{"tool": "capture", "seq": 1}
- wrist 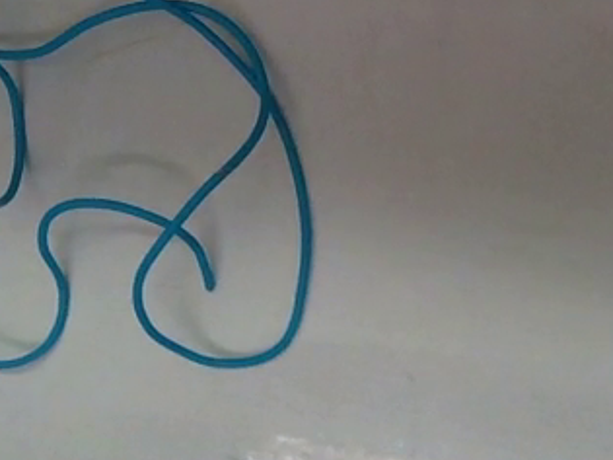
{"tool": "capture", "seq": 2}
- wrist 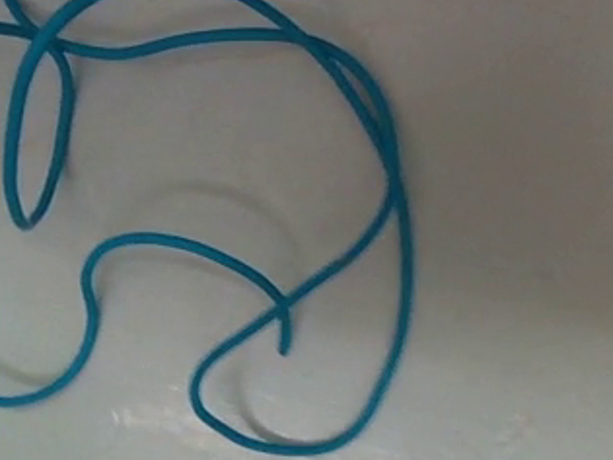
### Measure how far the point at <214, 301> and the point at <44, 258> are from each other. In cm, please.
3.2 cm

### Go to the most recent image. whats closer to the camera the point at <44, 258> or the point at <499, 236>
the point at <499, 236>

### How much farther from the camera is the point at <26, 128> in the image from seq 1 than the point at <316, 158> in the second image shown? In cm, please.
4.1 cm

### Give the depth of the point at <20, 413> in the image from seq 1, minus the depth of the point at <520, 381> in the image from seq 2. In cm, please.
5.7 cm

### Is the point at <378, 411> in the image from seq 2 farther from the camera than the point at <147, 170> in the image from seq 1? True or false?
false

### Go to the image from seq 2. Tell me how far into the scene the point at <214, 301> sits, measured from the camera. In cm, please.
13.7 cm

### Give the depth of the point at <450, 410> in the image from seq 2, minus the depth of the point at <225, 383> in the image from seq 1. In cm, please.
-3.2 cm

